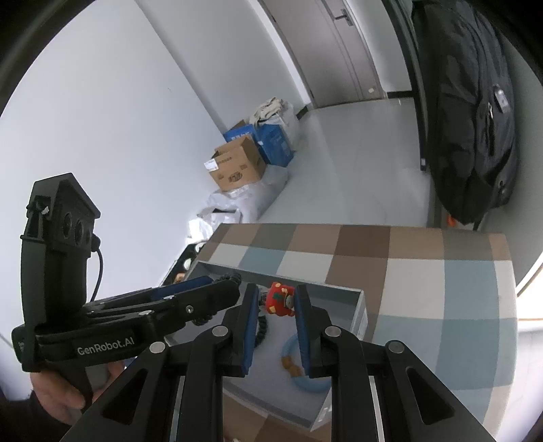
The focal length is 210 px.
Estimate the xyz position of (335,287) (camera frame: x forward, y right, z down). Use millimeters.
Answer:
(137, 40, 35)

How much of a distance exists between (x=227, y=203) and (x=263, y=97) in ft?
3.566

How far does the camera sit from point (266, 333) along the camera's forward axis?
19.7cm

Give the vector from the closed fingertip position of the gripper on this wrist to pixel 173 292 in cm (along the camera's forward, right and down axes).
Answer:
(2.8, -8.8, 1.1)

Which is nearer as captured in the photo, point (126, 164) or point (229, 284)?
point (229, 284)

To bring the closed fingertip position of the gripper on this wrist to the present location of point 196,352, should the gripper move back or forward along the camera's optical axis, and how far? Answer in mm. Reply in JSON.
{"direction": "back", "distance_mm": 66}

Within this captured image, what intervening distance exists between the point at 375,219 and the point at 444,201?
0.432m

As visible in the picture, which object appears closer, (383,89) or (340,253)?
(340,253)

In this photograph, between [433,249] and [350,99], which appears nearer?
[433,249]

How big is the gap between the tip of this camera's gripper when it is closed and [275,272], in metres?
0.123

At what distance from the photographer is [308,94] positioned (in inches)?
77.54

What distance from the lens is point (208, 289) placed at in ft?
0.403

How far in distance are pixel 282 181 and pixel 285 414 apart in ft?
3.722

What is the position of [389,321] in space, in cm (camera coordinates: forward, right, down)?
(15.4, 9.9, 7.4)

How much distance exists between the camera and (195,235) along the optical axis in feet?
3.515

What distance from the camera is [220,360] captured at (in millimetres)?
66

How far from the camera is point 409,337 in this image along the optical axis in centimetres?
13.5

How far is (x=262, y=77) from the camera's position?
1.461 metres

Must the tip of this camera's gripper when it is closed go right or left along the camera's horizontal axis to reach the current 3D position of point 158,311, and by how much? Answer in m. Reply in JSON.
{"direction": "left", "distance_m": 0.062}

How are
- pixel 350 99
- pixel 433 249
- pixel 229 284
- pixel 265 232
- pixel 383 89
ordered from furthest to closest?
pixel 350 99 → pixel 383 89 → pixel 265 232 → pixel 433 249 → pixel 229 284

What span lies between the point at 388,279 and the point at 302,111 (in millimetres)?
2356

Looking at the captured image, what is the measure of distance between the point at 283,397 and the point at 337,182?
1020 millimetres

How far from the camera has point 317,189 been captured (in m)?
1.045

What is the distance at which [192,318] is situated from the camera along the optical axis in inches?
4.24

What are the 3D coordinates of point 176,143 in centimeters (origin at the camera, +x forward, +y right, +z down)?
(96.1, -54.3, -49.9)

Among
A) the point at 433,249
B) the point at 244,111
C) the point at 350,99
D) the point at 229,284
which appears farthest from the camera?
the point at 350,99

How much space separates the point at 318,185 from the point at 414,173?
511mm
